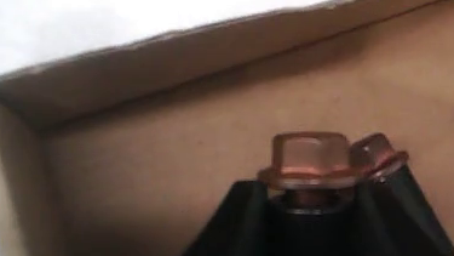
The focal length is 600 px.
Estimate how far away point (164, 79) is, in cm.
15.5
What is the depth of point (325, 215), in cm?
10.8
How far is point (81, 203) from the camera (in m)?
0.15
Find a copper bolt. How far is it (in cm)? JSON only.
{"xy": [372, 153], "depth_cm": 17.3}
